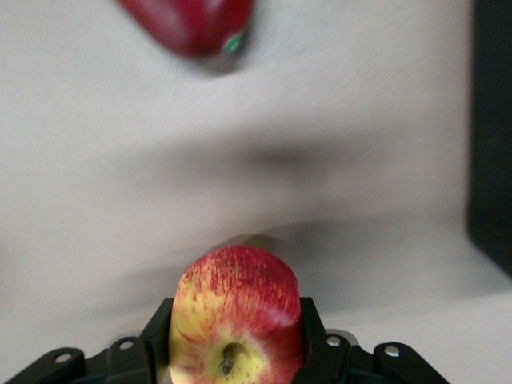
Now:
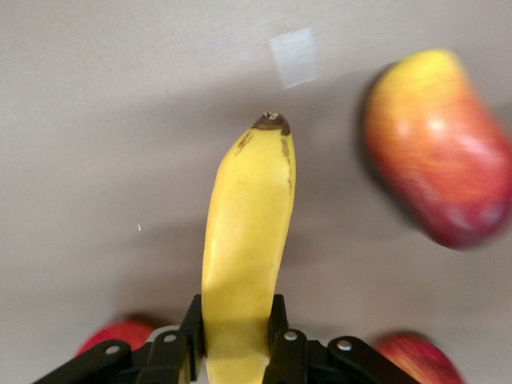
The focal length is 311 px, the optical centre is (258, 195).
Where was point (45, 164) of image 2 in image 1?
out of view
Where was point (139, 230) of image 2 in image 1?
out of view
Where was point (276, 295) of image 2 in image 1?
on the gripper
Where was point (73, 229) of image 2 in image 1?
out of view
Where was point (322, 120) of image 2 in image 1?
out of view
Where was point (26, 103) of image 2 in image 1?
out of view
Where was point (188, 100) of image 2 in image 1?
out of view
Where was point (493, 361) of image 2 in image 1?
[352, 290]
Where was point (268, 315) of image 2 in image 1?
on the gripper
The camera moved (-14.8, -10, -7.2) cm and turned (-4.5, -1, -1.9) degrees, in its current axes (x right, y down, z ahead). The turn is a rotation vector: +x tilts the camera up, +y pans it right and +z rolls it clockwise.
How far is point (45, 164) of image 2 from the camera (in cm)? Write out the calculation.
Same point in image 1: out of view, so can't triangulate
Depth ≈ 21.2 cm
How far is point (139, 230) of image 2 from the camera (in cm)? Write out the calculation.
Same point in image 1: out of view, so can't triangulate
Depth ≈ 23.1 cm
